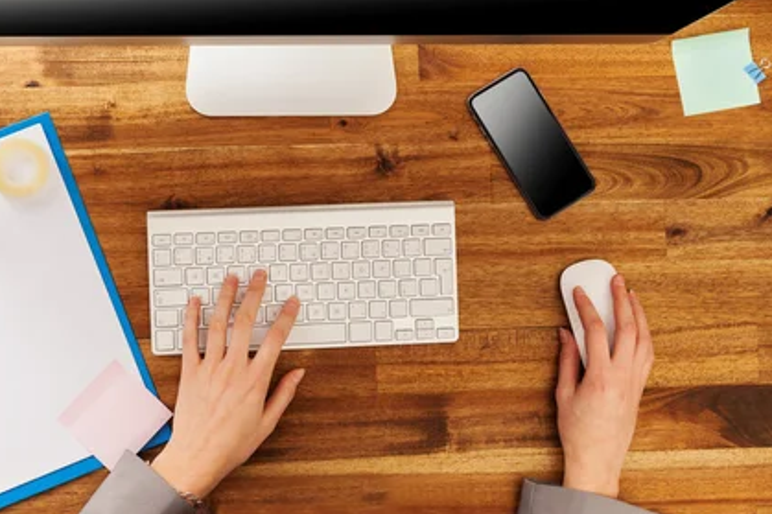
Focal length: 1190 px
**Tell me the width of the smartphone in the real world.
1) 2.4 inches
2) 4.0 inches
3) 6.6 inches
4) 1.4 inches**
1) 2.4 inches

**What's the as-the-crow-flies distance from the white keyboard located at column 314, row 266 to the monitor stand located at column 293, row 56?
1) 31.2 inches
2) 15.2 inches
3) 3.6 inches
4) 7.4 inches**
4) 7.4 inches

**Please, the length of the smartphone?
1) 8.5 inches
2) 13.9 inches
3) 5.2 inches**
3) 5.2 inches

